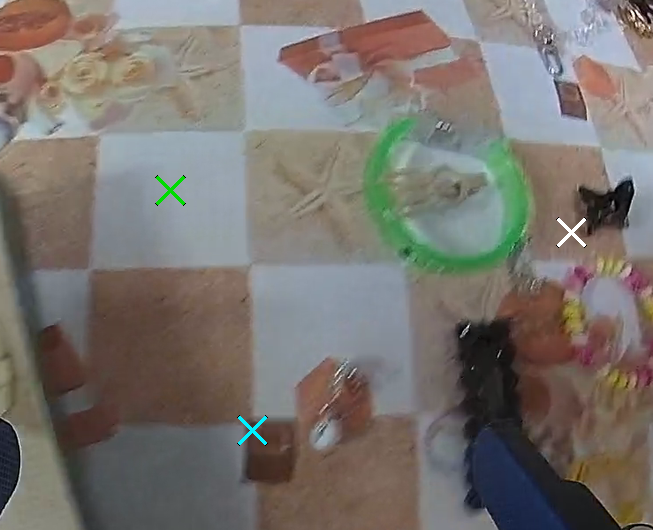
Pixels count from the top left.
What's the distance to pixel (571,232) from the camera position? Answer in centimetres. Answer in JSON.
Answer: {"result_cm": 26.1}
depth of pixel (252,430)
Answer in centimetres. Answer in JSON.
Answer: {"result_cm": 20.6}
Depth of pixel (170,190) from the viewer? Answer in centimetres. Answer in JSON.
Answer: {"result_cm": 22.8}
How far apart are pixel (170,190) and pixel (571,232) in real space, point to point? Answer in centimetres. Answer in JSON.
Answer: {"result_cm": 19.8}
